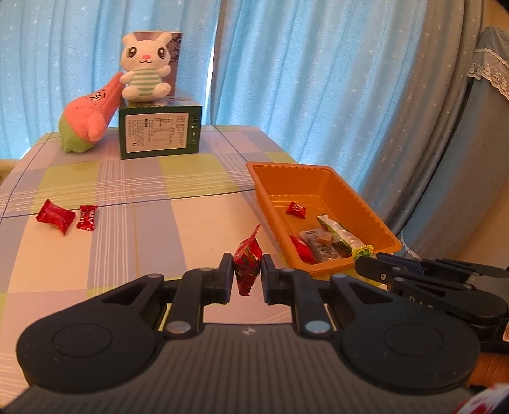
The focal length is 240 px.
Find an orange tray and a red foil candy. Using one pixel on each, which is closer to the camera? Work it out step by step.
Orange tray: at (315, 187), depth ≈ 54.0 cm
Red foil candy: at (248, 255), depth ≈ 13.0 cm
Comparison: 13.0 < 54.0
Closer to the camera: red foil candy
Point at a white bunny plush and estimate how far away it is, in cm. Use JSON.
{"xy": [145, 59], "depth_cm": 43.9}
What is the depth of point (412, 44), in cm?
68.5
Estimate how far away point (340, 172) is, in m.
1.063
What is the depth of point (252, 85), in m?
0.835
